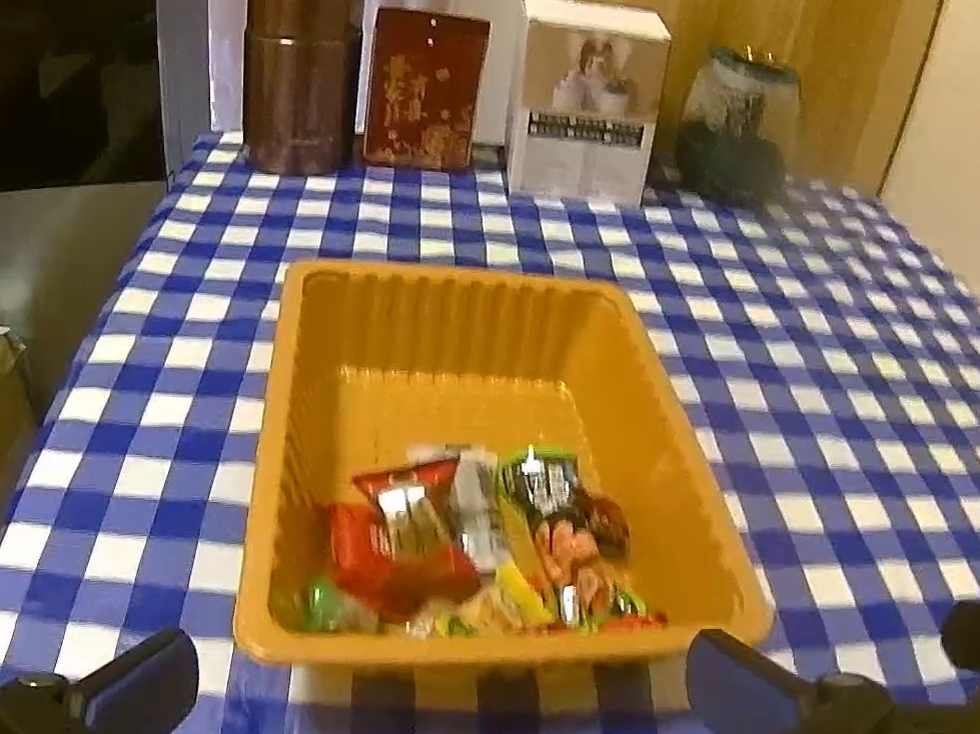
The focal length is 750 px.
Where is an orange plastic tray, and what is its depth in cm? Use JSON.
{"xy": [388, 355], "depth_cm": 47.0}
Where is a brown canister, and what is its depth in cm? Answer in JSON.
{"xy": [304, 17], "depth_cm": 58.3}
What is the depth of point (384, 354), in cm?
47.0
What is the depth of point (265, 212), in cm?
62.1
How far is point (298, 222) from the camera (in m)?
0.613
